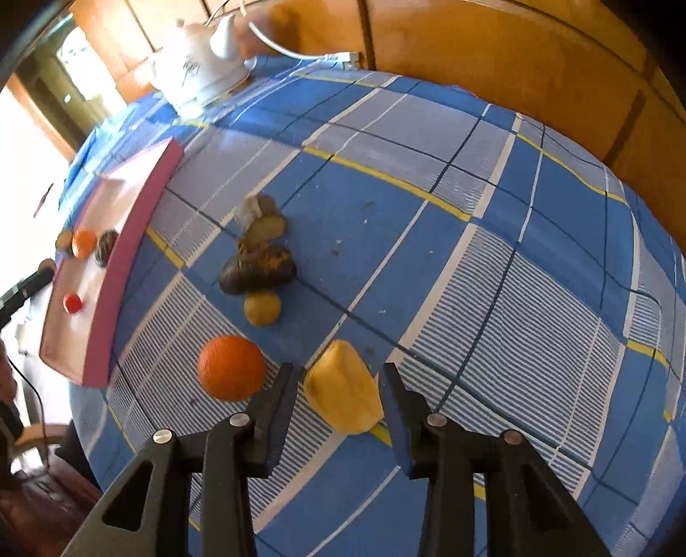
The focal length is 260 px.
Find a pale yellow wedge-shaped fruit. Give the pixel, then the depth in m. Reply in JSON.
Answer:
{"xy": [343, 385], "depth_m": 0.123}

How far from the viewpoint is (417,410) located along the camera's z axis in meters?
0.084

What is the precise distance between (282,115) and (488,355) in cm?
31.9

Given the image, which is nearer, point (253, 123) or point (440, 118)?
point (440, 118)

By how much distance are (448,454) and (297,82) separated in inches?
17.40

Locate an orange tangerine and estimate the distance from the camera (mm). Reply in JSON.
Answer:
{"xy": [231, 367], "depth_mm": 125}

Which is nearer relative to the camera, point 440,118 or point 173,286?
point 173,286

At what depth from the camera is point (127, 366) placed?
16.8 centimetres

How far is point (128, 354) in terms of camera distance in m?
0.172

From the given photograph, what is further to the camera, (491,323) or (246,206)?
(246,206)

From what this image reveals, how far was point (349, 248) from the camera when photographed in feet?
0.586

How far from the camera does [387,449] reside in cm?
12.8

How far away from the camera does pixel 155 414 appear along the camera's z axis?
0.151m

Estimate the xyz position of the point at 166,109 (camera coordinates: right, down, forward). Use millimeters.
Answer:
(-370, -413, 365)

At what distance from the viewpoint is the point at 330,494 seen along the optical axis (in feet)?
0.400

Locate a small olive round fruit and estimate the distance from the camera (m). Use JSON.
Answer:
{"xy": [263, 308], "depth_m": 0.152}

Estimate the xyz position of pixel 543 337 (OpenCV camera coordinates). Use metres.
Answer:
(0.137, 0.025, 0.134)

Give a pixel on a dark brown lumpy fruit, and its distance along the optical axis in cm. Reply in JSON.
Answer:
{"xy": [257, 271], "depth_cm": 14.4}

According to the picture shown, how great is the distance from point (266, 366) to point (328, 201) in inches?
5.15

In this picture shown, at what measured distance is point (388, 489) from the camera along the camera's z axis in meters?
0.119

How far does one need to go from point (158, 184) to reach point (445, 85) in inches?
15.26
